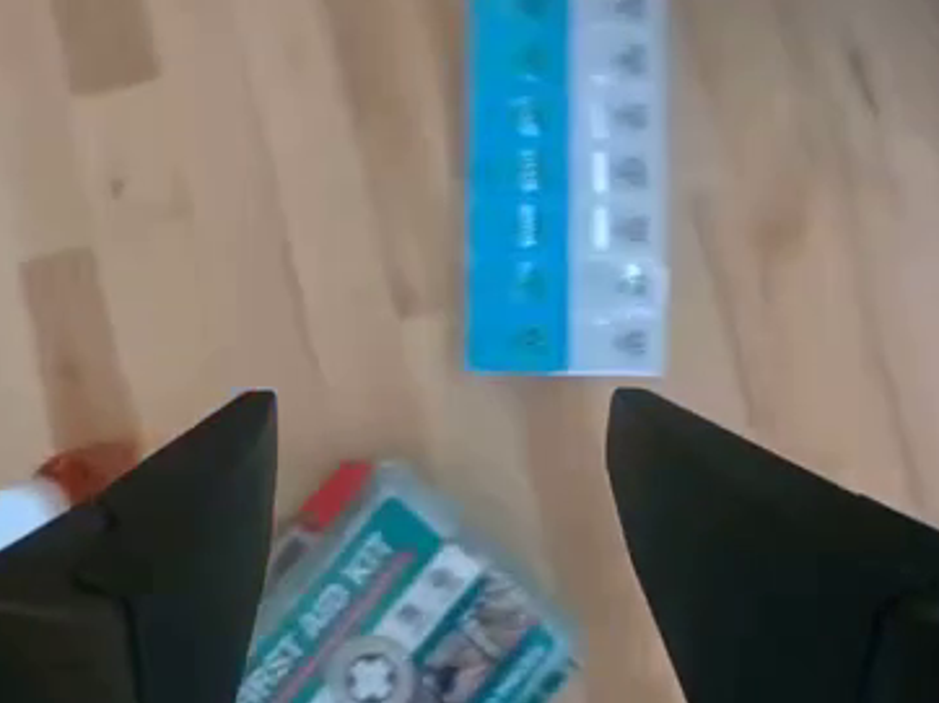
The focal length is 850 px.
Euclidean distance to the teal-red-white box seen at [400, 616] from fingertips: 10.9 inches
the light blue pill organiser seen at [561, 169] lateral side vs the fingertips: right
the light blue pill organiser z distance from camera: 15.2 inches
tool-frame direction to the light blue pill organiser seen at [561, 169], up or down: down
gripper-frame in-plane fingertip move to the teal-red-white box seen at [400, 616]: right by 0.2 inches, down by 8.0 inches
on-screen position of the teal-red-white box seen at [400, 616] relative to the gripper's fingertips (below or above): below
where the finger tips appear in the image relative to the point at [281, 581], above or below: above
